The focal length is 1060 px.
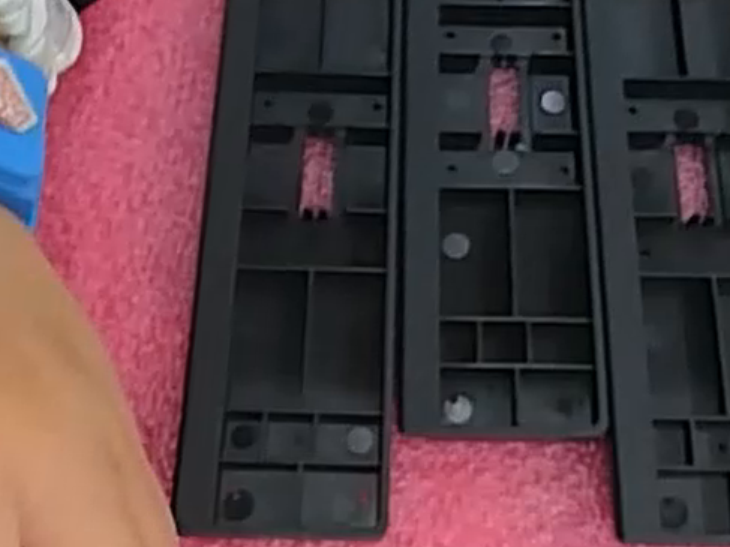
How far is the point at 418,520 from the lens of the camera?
217 millimetres

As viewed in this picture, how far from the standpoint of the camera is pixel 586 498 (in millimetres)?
218

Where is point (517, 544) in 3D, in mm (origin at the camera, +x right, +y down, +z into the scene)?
(31, 54, 215)

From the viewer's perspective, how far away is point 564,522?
0.710 feet

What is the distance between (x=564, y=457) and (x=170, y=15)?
0.464 feet

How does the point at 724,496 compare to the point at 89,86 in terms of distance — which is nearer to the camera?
the point at 724,496

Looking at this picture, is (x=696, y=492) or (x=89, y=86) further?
(x=89, y=86)

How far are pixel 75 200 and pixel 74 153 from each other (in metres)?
0.012

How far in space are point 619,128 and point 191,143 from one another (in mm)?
100

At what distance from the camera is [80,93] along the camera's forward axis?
25.3 centimetres

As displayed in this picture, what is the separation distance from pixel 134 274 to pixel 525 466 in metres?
0.094

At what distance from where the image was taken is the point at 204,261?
0.237 meters

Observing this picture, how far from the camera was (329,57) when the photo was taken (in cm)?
25.2

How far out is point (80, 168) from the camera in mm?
246

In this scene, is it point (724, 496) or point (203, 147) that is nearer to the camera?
point (724, 496)

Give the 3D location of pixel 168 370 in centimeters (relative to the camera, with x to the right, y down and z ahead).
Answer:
(-4.2, 2.0, 22.8)

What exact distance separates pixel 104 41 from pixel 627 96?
0.127 meters

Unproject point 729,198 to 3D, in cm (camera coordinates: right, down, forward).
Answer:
(8.4, -1.7, 24.0)

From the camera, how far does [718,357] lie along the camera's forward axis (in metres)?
0.231

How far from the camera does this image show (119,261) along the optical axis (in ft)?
0.777

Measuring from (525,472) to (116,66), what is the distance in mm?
135
